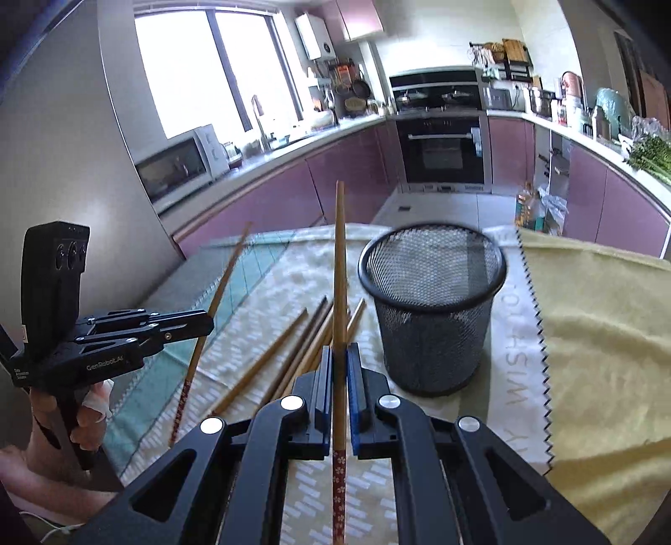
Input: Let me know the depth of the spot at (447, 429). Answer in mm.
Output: 70 mm
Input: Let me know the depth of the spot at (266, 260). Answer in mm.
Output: 398 mm
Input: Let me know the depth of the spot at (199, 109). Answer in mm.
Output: 1146 mm
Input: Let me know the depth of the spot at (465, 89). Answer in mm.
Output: 1601 mm
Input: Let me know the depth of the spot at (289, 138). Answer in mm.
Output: 1595 mm
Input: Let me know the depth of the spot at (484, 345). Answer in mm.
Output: 188 mm
